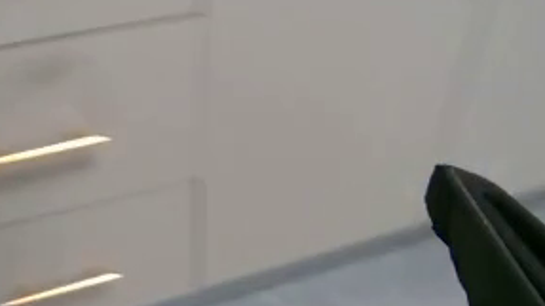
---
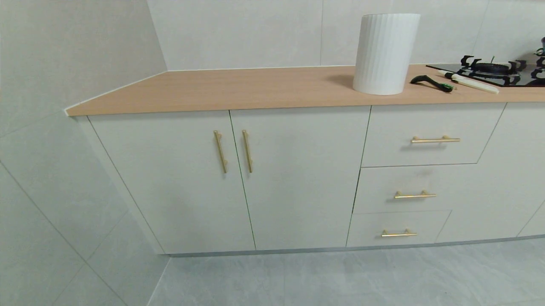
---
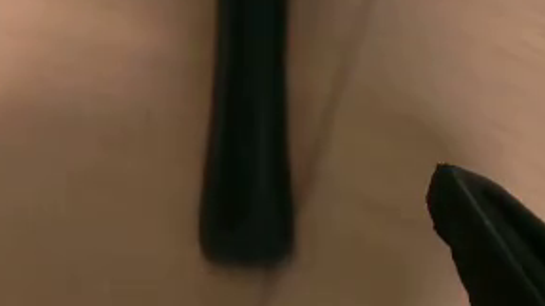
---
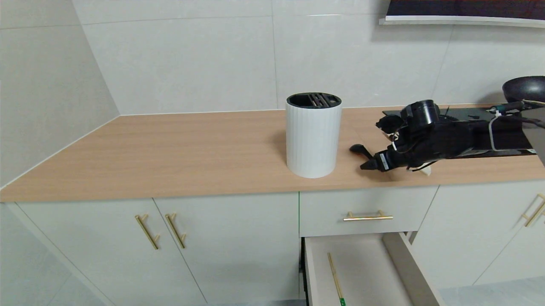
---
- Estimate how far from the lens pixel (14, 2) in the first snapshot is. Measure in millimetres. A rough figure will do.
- 526 millimetres
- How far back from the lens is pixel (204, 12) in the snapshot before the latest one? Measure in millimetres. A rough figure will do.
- 160 millimetres
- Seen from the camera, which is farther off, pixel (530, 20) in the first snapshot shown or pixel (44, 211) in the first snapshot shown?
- Pixel (530, 20) in the first snapshot shown
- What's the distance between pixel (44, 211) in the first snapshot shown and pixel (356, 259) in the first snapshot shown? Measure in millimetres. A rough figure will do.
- 590 millimetres
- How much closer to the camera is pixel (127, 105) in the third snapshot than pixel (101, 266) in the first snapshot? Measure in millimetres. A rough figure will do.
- 587 millimetres
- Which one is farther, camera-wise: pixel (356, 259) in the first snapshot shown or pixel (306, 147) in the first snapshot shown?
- Pixel (356, 259) in the first snapshot shown
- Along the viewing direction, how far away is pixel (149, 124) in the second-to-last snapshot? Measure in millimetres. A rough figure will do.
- 151 millimetres
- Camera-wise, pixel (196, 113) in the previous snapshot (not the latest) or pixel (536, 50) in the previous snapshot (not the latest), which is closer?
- Pixel (196, 113) in the previous snapshot (not the latest)
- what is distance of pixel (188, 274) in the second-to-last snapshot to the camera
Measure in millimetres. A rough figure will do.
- 146 millimetres
